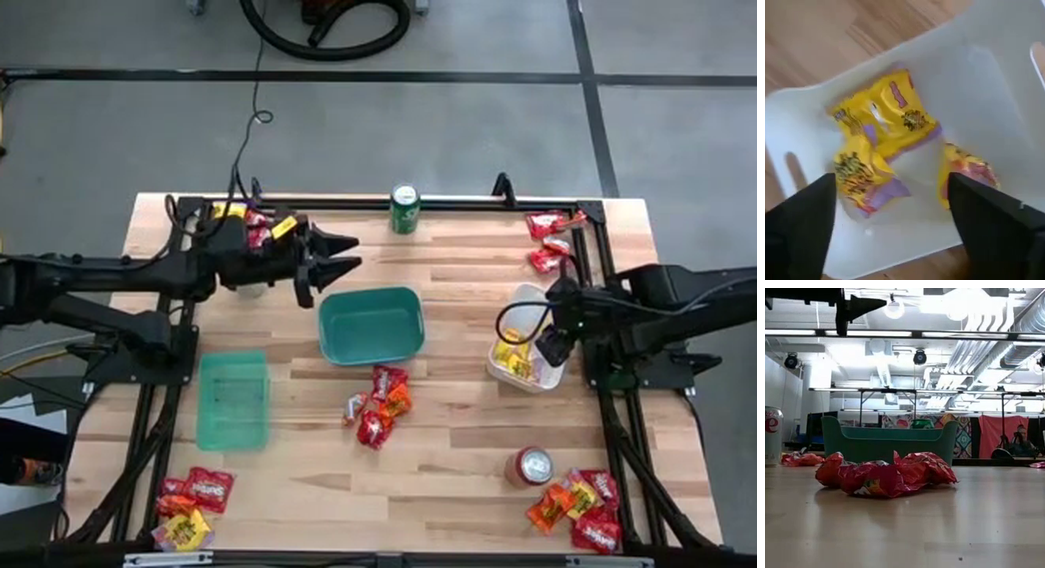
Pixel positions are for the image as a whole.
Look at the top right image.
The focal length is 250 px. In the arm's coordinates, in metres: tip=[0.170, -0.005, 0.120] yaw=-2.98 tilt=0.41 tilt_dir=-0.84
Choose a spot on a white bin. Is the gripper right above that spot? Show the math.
White bin: pixel (991, 70)
Going straight down, the gripper lands at: (914, 158)
Gap right in the image ≈ 0.066 m
Gap up in the image ≈ 0.078 m
Image right, in the arm's axes = (cos(yaw), sin(yaw)) = (cos(-2.98), sin(-2.98)) = (-0.987, -0.161)
Image up, in the arm's axes = (-sin(yaw), cos(yaw)) = (0.161, -0.987)
Move = gap right × image right + gap up × image up = 0.066 × (-0.987, -0.161) + 0.078 × (0.161, -0.987) = (-0.053, -0.088) m
Target = tip + move = (0.170, -0.005) + (-0.053, -0.088) = (0.117, -0.093) m
Distance to move = √((-0.053)² + (-0.088)²) = 0.103 m
Lined up (within 0.02 m)? 0.103 ≥ 0.02, so no
